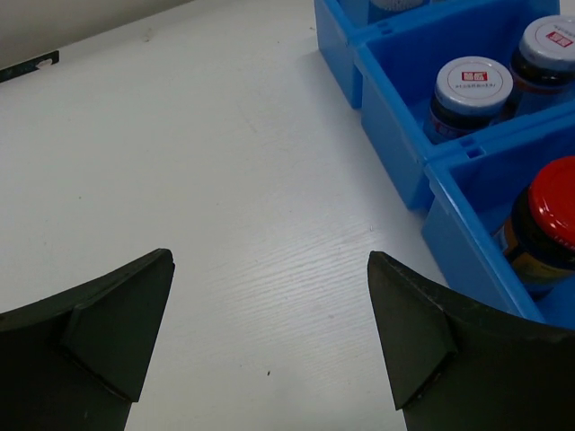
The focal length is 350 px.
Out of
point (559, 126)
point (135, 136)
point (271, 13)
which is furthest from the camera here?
point (271, 13)

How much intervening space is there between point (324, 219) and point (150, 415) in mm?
250

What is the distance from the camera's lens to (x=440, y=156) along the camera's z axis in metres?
0.261

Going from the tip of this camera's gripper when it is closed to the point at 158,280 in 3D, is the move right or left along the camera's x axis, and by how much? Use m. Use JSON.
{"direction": "left", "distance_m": 0.042}

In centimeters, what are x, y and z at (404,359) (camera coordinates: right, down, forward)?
(3.7, 4.2, 10.4)

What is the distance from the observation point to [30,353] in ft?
0.223

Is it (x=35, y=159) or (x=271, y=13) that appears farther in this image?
(x=271, y=13)

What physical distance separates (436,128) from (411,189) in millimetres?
66

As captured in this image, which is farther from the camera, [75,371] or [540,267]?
[540,267]

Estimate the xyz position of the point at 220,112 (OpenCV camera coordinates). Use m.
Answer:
(-0.080, -0.141, 0.468)

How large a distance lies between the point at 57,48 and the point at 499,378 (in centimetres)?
76.0

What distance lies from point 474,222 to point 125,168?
40.0 cm

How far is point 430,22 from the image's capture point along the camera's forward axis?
0.329m

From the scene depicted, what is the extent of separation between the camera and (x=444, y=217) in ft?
0.933

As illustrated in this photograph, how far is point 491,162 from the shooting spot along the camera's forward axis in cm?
26.6

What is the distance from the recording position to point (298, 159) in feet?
1.365

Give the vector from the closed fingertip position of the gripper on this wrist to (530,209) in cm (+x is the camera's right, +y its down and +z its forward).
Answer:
(16.0, -2.2, 6.6)

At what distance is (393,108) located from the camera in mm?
290

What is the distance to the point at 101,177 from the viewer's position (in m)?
0.450

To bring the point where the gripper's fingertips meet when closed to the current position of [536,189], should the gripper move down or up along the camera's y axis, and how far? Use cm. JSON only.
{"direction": "up", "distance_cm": 3.5}

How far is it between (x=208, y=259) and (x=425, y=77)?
1.016 ft

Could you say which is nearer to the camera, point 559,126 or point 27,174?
point 559,126

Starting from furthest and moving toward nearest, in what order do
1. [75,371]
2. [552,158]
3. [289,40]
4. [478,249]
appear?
[289,40] > [552,158] > [478,249] > [75,371]

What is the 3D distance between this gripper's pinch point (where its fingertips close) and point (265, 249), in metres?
0.223

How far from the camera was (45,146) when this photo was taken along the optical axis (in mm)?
492

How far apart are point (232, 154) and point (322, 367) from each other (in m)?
0.262

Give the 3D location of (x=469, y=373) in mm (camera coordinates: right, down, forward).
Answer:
(37, 30, 68)
